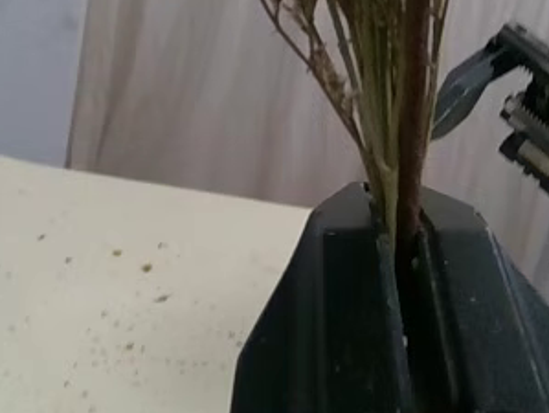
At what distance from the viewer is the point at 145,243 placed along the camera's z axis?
596 millimetres

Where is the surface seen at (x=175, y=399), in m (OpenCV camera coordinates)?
(-0.055, 0.108, 0.413)

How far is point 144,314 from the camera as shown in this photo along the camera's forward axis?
1.616ft

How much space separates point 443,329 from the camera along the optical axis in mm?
67

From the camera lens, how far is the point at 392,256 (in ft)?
0.254

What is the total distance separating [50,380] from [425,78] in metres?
0.378

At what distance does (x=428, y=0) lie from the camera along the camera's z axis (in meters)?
0.074

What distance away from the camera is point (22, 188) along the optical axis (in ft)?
2.146

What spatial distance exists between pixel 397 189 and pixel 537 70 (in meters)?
0.264

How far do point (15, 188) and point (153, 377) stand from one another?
0.297 metres

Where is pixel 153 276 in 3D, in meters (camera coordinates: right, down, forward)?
(-0.090, 0.051, 0.544)

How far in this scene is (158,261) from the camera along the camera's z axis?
0.568 m

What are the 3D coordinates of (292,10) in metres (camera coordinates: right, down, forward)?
(0.002, -0.025, 0.088)

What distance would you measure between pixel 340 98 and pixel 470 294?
0.093 ft

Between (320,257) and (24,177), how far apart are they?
2.124ft

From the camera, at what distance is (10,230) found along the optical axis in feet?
1.878

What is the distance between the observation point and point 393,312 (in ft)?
0.227
